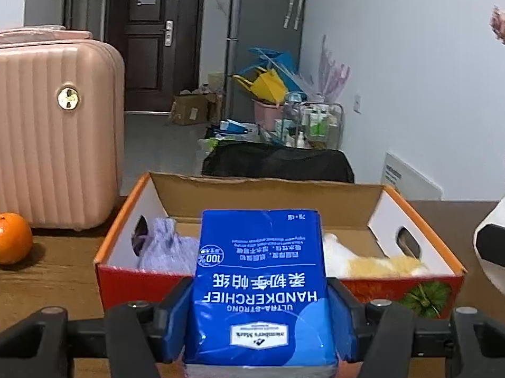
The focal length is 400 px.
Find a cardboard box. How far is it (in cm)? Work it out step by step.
Position in the image: (188, 107)
Edges: (171, 109), (207, 109)
Span in the image = 207 - 171 = 36 px
Actual span ≈ 39.1 cm
Depth = focal length × actual span / span in the image = 400 × 39.1 / 36 = 434.4 cm
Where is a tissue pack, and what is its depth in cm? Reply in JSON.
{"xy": [258, 328], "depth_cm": 12.7}
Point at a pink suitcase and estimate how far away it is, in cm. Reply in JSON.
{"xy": [9, 126], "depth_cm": 38.6}
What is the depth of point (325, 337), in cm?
12.5
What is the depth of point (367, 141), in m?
1.79
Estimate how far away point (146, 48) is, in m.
4.32
